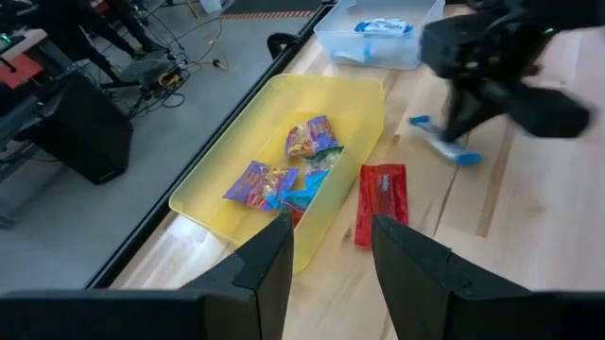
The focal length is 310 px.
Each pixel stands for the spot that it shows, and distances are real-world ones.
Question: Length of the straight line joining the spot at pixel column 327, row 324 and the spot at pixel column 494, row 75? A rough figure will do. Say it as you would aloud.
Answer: Two hundred seventy-six millimetres

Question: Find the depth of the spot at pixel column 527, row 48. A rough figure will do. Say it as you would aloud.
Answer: Two hundred fifty-five millimetres

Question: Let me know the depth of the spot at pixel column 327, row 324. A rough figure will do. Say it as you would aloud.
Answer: Two hundred eighty-six millimetres

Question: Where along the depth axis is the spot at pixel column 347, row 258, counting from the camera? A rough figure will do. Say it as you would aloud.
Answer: Three hundred twenty millimetres

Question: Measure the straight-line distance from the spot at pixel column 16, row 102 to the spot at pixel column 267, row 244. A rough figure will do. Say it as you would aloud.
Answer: Two thousand eight hundred eighty-five millimetres

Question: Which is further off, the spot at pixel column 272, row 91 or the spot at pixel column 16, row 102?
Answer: The spot at pixel column 16, row 102

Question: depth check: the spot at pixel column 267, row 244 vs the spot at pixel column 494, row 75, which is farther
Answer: The spot at pixel column 494, row 75

